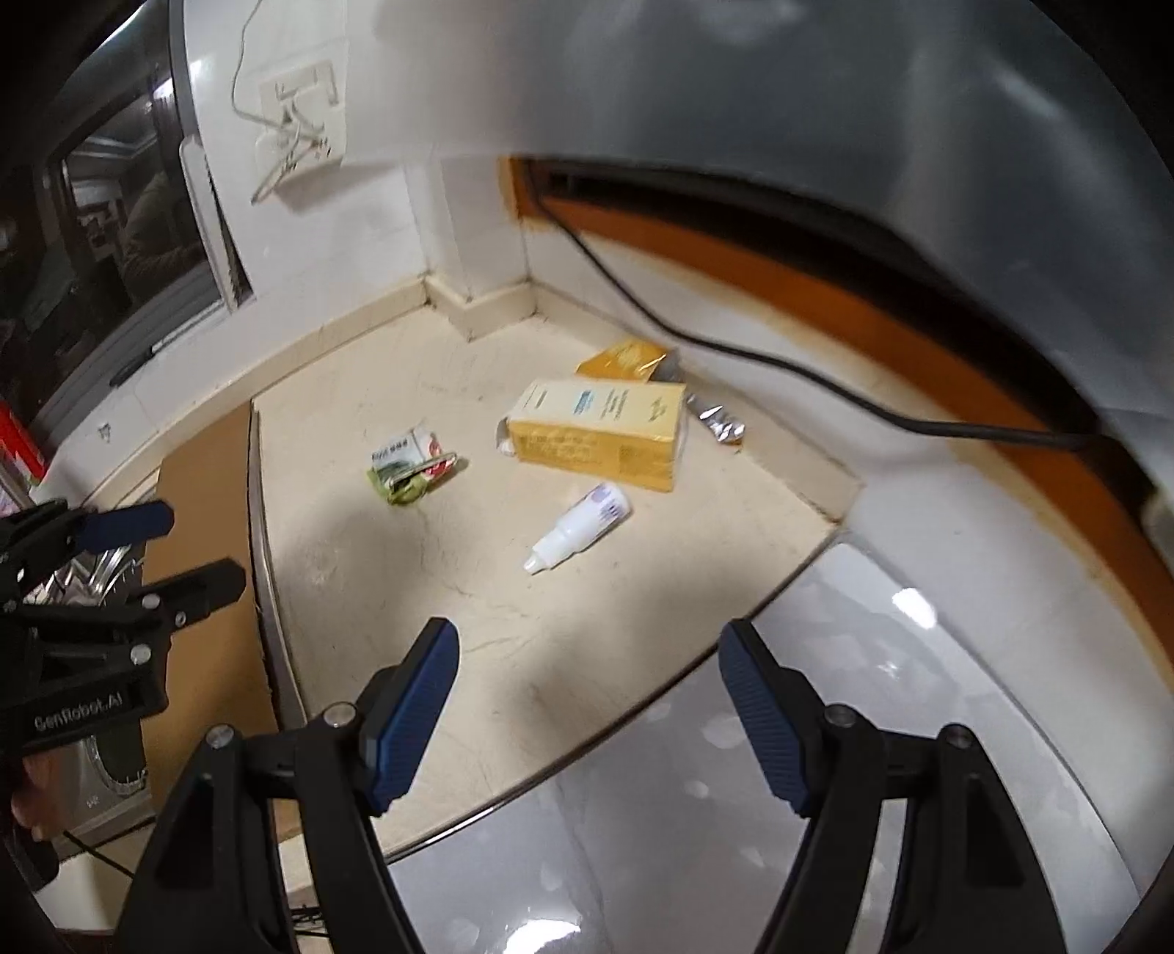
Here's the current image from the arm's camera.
The estimated width of the yellow carton @ <605, 428> is 6.5 centimetres.
The depth of the small white tube @ <605, 505> is 26.4 centimetres.
